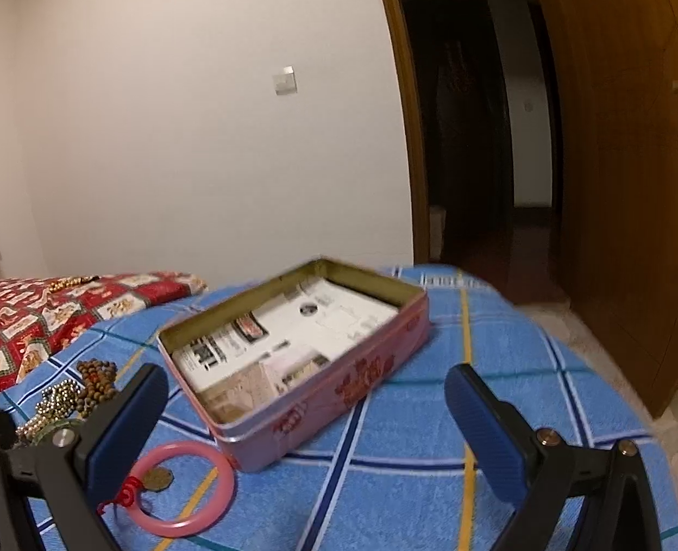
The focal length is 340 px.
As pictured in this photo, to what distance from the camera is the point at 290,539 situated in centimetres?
13.3

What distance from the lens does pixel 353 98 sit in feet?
3.705

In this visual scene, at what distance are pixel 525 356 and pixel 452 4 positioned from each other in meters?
3.045

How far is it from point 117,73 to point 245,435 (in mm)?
1762

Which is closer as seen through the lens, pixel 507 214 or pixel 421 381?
pixel 421 381

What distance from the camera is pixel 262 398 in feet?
0.788

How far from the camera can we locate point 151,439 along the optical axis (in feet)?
0.650

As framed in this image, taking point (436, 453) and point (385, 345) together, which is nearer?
point (436, 453)

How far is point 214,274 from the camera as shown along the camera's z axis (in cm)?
150.8

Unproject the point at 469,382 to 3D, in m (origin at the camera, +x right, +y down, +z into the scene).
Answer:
(0.039, 0.032, 0.091)

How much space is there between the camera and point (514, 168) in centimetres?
253.6

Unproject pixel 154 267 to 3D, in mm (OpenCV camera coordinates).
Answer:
(-950, -42, 1536)

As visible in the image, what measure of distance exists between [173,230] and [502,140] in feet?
8.490

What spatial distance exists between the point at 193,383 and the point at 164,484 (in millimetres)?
103

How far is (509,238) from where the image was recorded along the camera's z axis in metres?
2.355

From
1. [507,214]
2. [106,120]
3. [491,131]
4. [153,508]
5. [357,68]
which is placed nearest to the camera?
[153,508]

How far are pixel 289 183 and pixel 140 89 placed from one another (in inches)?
34.35

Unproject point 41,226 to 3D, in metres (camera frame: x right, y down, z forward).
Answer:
(-1.960, -0.328, 1.537)

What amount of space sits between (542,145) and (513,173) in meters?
0.415

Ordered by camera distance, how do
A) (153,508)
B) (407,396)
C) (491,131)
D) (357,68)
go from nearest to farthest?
(153,508)
(407,396)
(357,68)
(491,131)

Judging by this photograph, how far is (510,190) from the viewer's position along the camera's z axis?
2594 mm

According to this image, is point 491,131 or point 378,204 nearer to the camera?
point 378,204

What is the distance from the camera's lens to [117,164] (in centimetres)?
132.7
